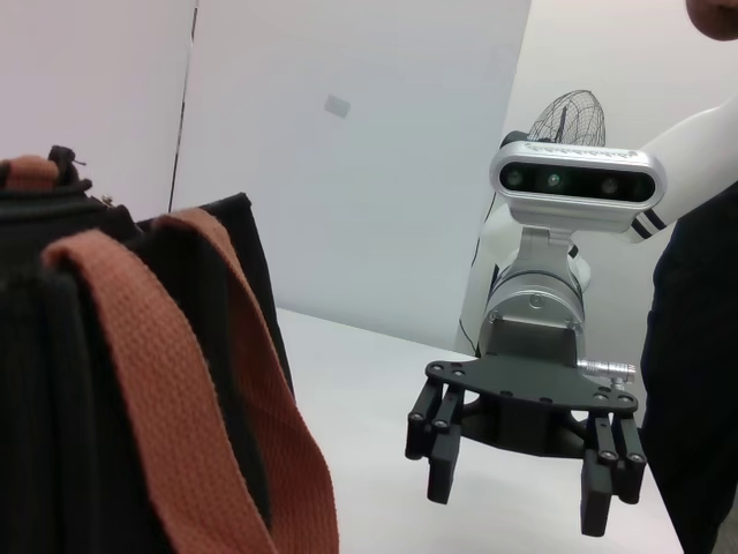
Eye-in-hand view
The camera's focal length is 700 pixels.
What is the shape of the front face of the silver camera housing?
The front face of the camera housing is an elongated oblong with rounded ends.

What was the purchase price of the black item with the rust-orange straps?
The purchase price of that item cannot be determined from the photo.

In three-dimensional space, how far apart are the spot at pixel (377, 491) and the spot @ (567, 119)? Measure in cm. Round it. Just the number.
179

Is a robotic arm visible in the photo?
Yes, a robotic arm is visible on the right side of the photo.

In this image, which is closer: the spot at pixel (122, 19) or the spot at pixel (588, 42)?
spot at pixel (122, 19)

